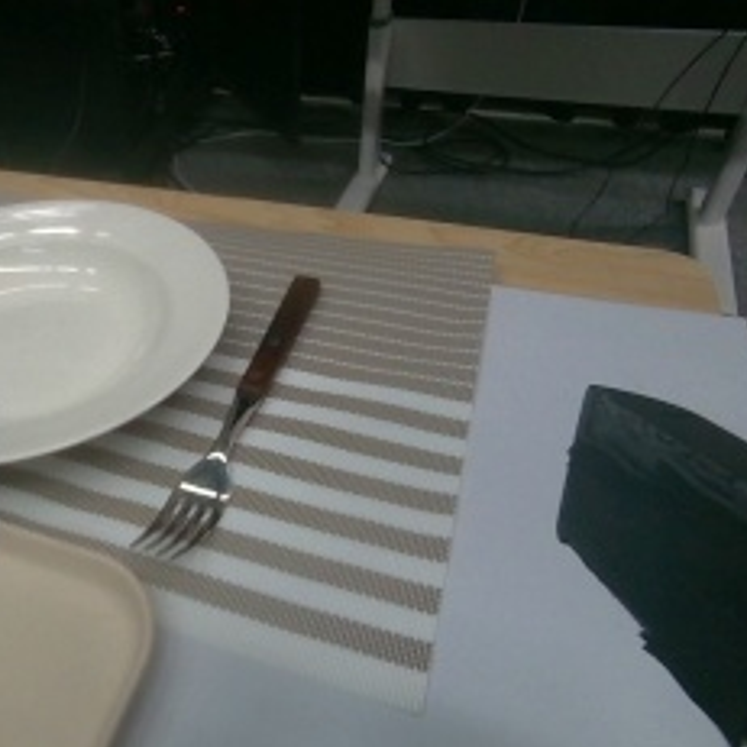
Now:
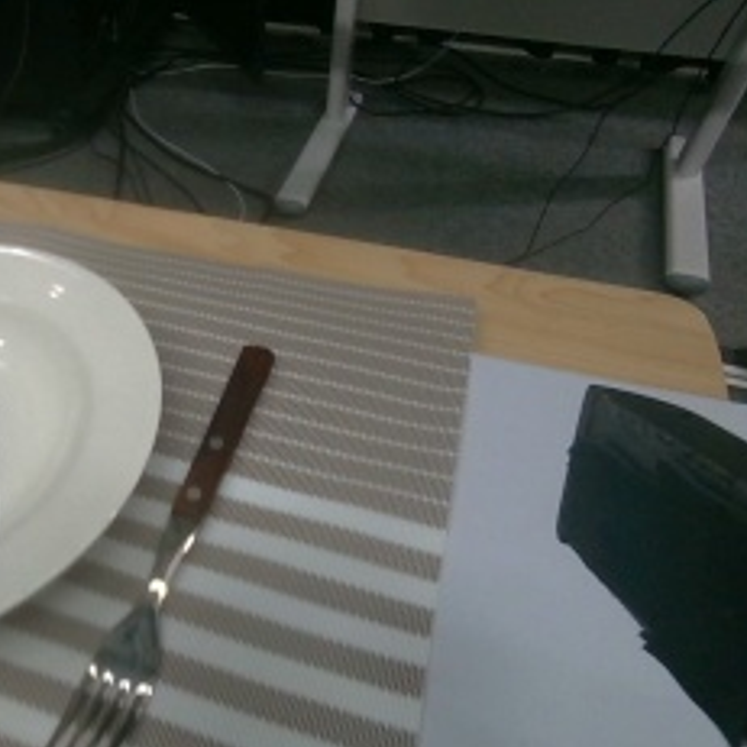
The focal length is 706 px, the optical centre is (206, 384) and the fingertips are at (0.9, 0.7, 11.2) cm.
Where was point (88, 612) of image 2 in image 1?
[167, 460]
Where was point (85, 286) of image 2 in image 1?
[164, 228]
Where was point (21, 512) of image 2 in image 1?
[110, 385]
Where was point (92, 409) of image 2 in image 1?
[170, 313]
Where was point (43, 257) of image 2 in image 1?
[127, 208]
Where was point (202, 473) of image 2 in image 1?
[262, 363]
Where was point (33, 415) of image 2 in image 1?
[119, 323]
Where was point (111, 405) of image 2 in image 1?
[186, 311]
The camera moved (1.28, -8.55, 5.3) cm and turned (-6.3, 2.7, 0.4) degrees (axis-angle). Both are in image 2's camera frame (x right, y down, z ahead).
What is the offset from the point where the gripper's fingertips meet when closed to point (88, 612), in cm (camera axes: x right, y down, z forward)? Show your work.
Match in image 1: (167, 460)
Lens distortion: small
Without the rotation = (167, 460) rotated by (6.3, -2.7, -0.4) degrees = (134, 383)
Parallax in y = 383 - 612 = -229 px
Pixels from centre = 383 - 384 = -1 px
Depth = (focal length × move down - pixels from centre × move ahead) / parallax = (706 × (-8.55) - (-1) × 5.3) / (-229) = (-6036.3 - (-5.3)) / (-229) = -6031 / (-229) = 26.3 cm
Right of the camera = (x - centre x) × depth / focal length = (88 - 206) × 26.3 / 706 = -4.4 cm
Down from the camera = (y - centre y) × depth / focal length = (612 - 384) × 26.3 / 706 = 8.5 cm
From the fingertips = (right, down, depth) - fingertips = (-4.4, 8.5, 26.3) - (0.9, 0.7, 11.2) = (-5.3, 7.8, 15.1) cm
If I closed now, would that point be between the fingertips? no
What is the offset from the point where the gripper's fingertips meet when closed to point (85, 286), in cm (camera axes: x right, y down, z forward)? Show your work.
Match in image 1: (164, 228)
Lens distortion: small
Without the rotation = (164, 228) rotated by (6.3, -2.7, -0.4) degrees = (127, 144)
Parallax in y = 144 - 286 = -142 px
Pixels from centre = 144 - 384 = -240 px
Depth = (focal length × move down - pixels from centre × move ahead) / parallax = (706 × (-8.55) - (-240) × 5.3) / (-142) = (-6036.3 - (-1272)) / (-142) = -4764.3 / (-142) = 33.6 cm
Right of the camera = (x - centre x) × depth / focal length = (85 - 206) × 33.6 / 706 = -5.8 cm
Down from the camera = (y - centre y) × depth / focal length = (286 - 384) × 33.6 / 706 = -4.7 cm
From the fingertips = (right, down, depth) - fingertips = (-5.8, -4.7, 33.6) - (0.9, 0.7, 11.2) = (-6.7, -5.4, 22.4) cm
If I closed now, would that point be between the fingertips? no
